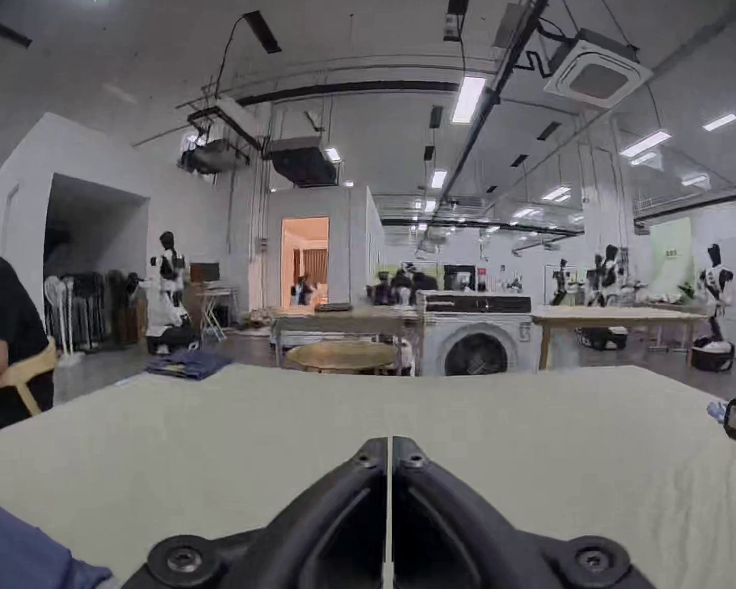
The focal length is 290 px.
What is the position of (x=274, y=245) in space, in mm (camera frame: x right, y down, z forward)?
(-2144, -1125, 6480)

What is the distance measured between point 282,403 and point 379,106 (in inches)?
286.85

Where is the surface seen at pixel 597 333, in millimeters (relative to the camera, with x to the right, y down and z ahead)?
(3265, 516, 3303)

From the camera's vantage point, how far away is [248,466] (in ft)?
1.394

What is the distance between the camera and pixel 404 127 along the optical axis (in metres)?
7.118

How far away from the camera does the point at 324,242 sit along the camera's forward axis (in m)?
6.702

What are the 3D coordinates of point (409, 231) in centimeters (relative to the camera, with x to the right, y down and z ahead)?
(120.3, -186.2, 843.8)

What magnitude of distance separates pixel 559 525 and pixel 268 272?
22.290ft

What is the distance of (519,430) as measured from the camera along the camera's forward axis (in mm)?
549

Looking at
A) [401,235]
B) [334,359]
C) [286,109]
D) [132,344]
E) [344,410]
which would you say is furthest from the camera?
[401,235]

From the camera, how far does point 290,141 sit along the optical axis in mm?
4868

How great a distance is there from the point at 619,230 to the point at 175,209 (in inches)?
356.29

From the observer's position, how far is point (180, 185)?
14.893 ft

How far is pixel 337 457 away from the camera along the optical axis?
1.577 ft

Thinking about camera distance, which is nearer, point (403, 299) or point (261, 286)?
point (403, 299)

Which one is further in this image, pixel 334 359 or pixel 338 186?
pixel 338 186

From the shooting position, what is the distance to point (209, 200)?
17.632 ft

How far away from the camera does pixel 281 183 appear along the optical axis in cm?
664.9

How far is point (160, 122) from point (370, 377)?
7175mm

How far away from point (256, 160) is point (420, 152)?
482.7 cm

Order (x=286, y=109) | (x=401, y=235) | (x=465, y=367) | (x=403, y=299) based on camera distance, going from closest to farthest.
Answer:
(x=465, y=367)
(x=403, y=299)
(x=286, y=109)
(x=401, y=235)

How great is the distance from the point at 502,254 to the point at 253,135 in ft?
22.095
